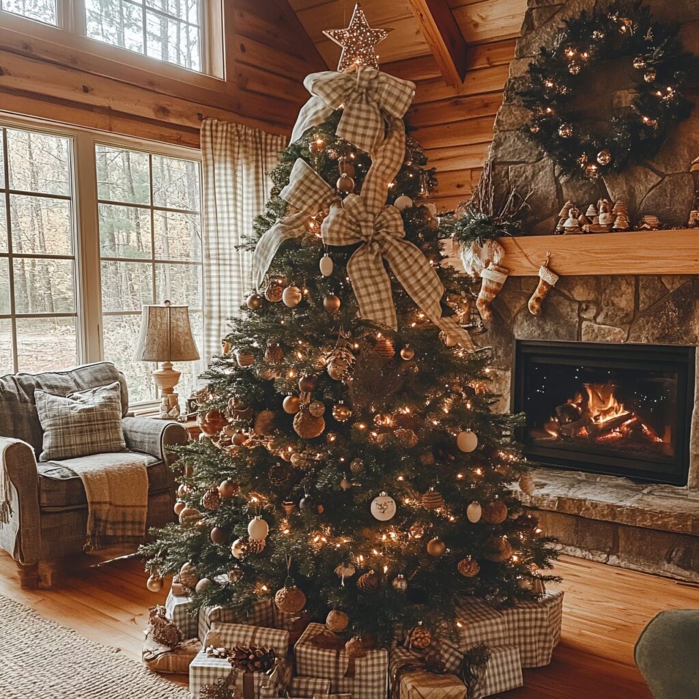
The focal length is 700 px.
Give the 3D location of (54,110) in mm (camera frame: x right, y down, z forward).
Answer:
(-1561, -1268, 3734)

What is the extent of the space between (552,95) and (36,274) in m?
2.86

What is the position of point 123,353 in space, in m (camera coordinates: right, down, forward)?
(-1.36, 0.02, 4.26)

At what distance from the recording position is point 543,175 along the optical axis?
143 inches

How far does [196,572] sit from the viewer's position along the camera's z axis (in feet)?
7.49

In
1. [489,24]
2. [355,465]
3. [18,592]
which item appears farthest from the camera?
[489,24]

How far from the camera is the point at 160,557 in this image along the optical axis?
96.0 inches

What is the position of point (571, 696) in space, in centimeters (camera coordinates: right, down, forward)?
(66, 104, 210)

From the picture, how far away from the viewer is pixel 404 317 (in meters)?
2.17

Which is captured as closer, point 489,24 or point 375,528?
point 375,528

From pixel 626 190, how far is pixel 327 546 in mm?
2354

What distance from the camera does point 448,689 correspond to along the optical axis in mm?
1950

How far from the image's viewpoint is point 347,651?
79.1 inches

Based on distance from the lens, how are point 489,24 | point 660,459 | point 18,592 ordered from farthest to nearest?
point 489,24, point 660,459, point 18,592

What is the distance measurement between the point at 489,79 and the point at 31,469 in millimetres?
3536

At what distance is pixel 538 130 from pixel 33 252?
2.73 meters

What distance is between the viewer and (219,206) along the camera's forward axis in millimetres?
4570

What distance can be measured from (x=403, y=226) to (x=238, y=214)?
2.69 meters

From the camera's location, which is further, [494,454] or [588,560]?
[588,560]

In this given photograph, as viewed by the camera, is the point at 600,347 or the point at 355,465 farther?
the point at 600,347

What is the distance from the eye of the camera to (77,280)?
3992mm

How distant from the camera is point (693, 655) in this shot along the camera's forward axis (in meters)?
1.20

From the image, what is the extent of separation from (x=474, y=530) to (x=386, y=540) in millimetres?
336
